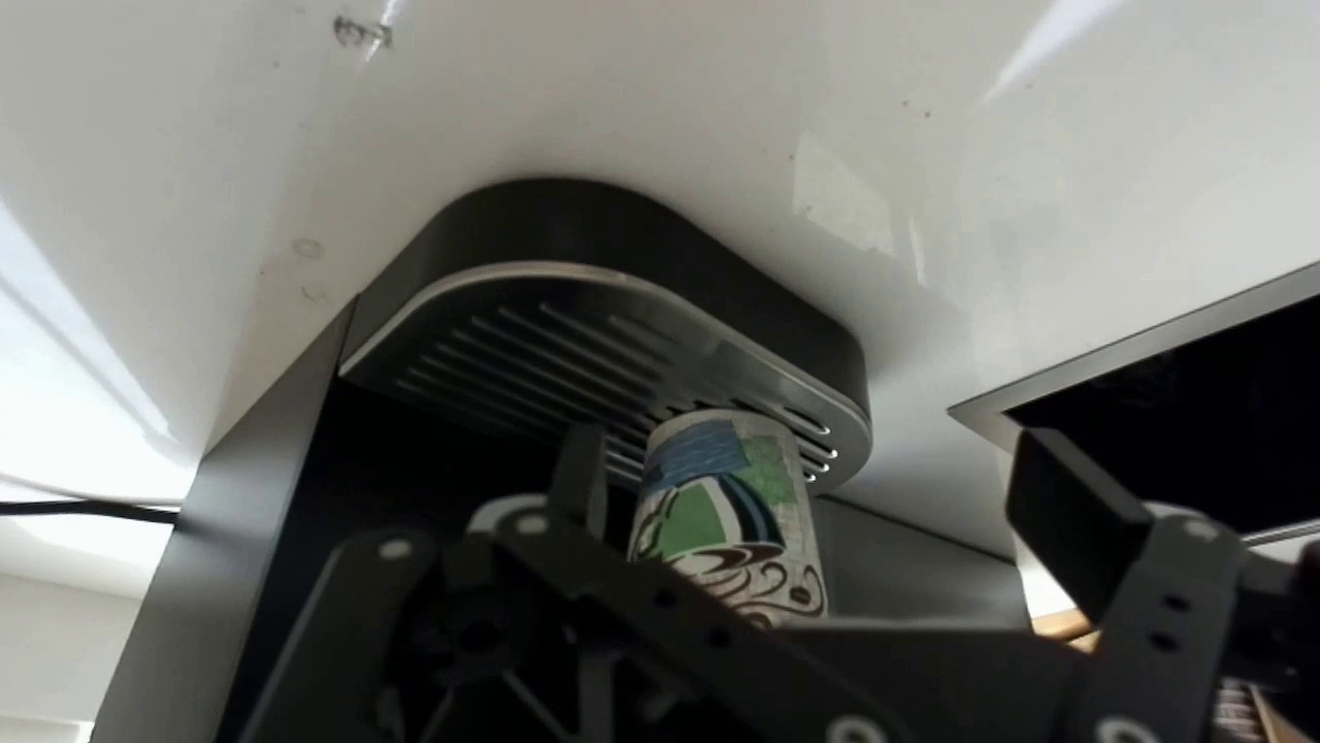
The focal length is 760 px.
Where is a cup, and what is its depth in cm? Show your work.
Position in the image: (728, 516)
Edge pixels: (630, 537), (811, 505)
Size in pixels = √((811 − 630)² + (537 − 505)²) = 184 px
True size ≈ 6.4 cm
Depth = focal length × true size ÷ size in pixels = 760 × 6.4 ÷ 184 = 26.4 cm
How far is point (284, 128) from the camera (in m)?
0.227
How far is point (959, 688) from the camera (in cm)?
8.6
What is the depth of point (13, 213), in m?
0.262
